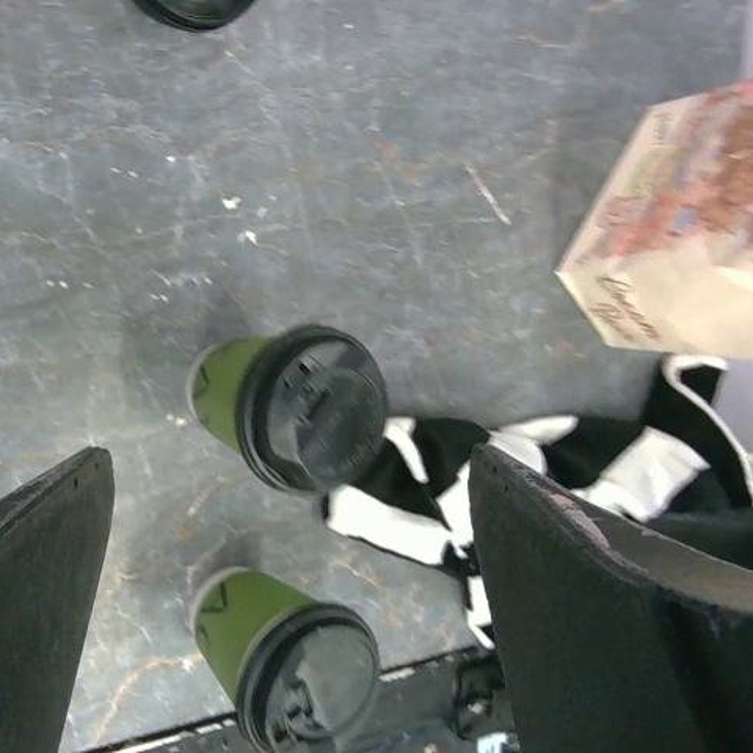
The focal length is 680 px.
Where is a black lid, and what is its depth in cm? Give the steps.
Position in the image: (316, 388)
Opposite edges: (300, 489), (327, 329)
Span in the image = sqrt((327 - 300)^2 + (489 - 329)^2) = 162 px
True span ≈ 8.3 cm
Distance from the camera = focal length * true span / span in the image = 680 * 8.3 / 162 = 34.8 cm
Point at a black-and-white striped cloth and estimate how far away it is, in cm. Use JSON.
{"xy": [661, 463], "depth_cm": 63.1}
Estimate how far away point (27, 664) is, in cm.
10.1
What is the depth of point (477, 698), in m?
0.59
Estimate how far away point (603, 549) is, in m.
0.09
